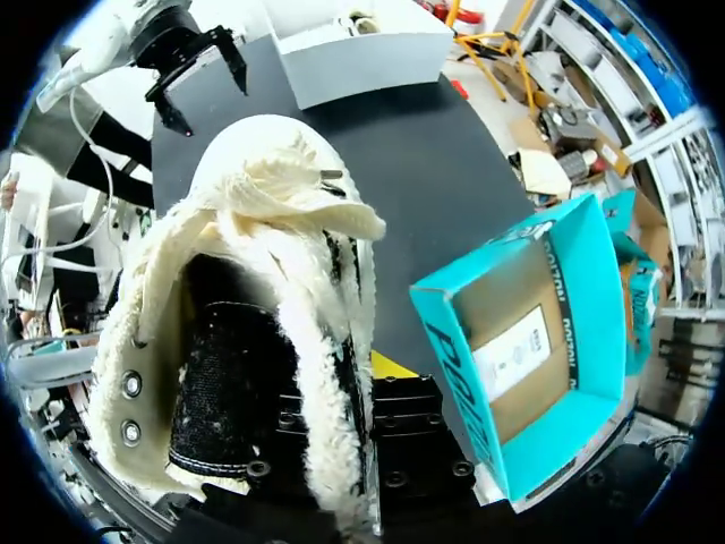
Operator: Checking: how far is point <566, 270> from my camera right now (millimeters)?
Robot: roughly 305 millimeters
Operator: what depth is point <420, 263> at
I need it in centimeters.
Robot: roughly 35.0 centimeters
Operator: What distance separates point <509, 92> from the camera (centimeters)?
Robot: roughly 121.7 centimeters
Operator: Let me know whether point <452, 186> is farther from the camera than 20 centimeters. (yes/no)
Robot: yes
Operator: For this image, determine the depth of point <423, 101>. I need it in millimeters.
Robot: roughly 368 millimeters
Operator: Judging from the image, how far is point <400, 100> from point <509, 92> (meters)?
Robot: roughly 1.719 meters
